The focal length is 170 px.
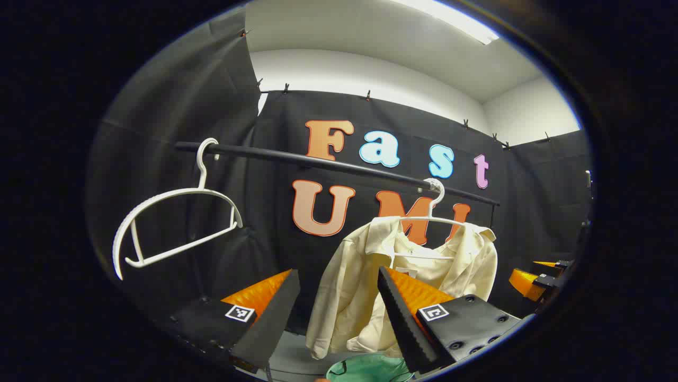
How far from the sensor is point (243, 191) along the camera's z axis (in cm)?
77.1

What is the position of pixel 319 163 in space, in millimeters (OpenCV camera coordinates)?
(-30, -51, 256)

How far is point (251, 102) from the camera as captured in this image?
2.709 ft

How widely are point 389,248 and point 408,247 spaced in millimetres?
82

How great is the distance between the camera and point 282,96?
95.2 centimetres

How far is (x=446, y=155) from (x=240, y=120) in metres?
1.238

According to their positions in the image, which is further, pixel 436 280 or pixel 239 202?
pixel 239 202

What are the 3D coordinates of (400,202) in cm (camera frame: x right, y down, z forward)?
(31.6, 6.0, 83.2)

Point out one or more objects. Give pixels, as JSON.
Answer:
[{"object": "empty hanger", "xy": [175, 228]}]

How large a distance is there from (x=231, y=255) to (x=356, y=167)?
2.605 feet

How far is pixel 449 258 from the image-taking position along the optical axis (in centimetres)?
29.0

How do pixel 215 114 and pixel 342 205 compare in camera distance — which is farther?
pixel 342 205

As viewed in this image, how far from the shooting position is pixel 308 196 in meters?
0.866

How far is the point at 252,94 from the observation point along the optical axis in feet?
2.682

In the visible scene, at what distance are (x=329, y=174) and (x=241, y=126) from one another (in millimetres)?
592

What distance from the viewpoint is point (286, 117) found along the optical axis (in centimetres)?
94.1

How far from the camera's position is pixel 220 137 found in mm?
601

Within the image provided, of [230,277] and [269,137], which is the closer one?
[230,277]
